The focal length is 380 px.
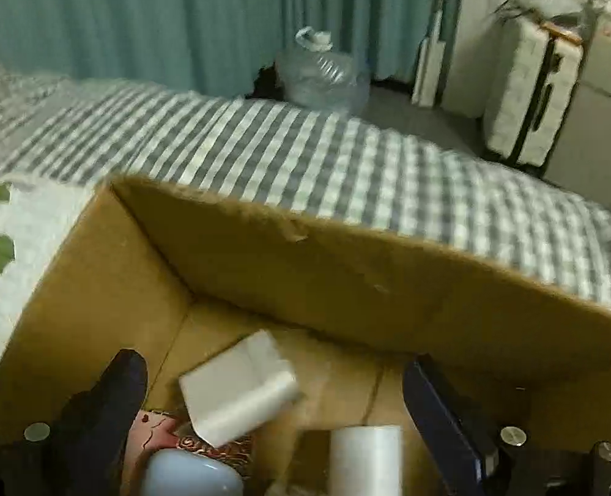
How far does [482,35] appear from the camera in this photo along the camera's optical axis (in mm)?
1439

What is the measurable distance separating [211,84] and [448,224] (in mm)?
1498

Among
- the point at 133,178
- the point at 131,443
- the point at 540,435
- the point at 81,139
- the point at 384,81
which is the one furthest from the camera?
the point at 384,81

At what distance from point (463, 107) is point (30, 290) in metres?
2.001

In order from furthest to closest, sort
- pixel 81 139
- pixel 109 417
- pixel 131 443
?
pixel 81 139 → pixel 131 443 → pixel 109 417

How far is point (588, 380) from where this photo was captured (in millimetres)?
124

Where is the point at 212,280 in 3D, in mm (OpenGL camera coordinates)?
(-45, -16, -180)

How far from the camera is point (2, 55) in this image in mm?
639

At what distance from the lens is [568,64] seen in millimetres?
1011

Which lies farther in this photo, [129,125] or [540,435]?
[129,125]

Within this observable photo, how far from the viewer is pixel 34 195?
0.847 feet

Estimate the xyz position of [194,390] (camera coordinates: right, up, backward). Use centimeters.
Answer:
(-5.2, -6.7, -16.4)

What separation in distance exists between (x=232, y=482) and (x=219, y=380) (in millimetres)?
49

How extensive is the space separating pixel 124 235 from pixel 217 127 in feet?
0.662

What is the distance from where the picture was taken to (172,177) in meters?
0.278

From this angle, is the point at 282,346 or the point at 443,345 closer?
the point at 443,345

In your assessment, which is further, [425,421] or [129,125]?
[129,125]

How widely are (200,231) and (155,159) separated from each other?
0.191 meters

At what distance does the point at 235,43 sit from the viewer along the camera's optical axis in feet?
5.002

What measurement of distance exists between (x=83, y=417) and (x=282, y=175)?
0.223 meters

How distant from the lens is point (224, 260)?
15.4 centimetres

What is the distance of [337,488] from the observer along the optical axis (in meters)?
0.135

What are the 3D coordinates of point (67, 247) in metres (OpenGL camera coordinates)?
(-0.082, 0.000, -0.112)
